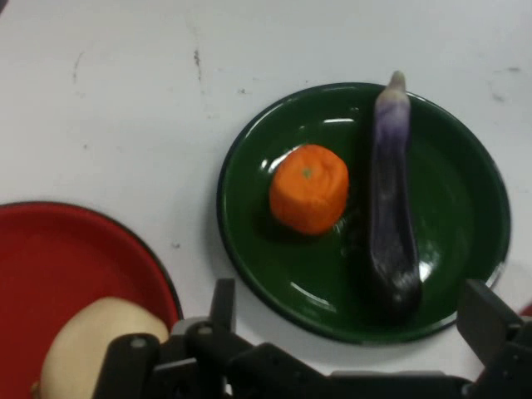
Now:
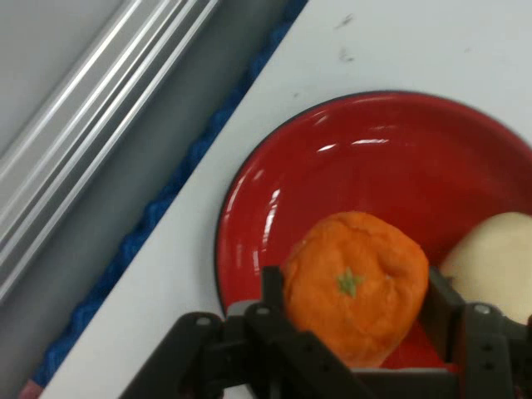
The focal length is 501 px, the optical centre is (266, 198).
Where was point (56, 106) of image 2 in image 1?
out of view
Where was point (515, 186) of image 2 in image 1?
[134, 269]
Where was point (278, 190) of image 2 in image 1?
out of view
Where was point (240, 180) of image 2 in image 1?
out of view
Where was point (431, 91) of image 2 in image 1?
[59, 197]
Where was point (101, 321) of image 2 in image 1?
out of view
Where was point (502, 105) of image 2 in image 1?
[126, 193]
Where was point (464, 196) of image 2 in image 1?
[96, 290]
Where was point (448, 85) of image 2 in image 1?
[75, 187]
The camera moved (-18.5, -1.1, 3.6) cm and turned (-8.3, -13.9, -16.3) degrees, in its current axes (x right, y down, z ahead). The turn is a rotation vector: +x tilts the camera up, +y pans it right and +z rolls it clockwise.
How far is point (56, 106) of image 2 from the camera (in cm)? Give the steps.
Same point in image 1: out of view, so can't triangulate
Depth ≈ 36.0 cm
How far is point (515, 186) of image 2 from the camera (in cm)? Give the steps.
Same point in image 1: (134, 269)
Lens distortion: small
With the camera's turn undone = (134, 269) rotated by (8.3, 13.9, 16.3) degrees = (254, 174)
Shift in x = 254 - 515 = -261 px
Pixels from centre = 254 - 266 = -12 px
Depth = (focal length · move right - pixels from centre · move ahead) / shift = (501 · (-18.5) - (-12) · 3.6) / (-261) = (-9268.5 - (-43.2)) / (-261) = -9225.3 / (-261) = 35.3 cm
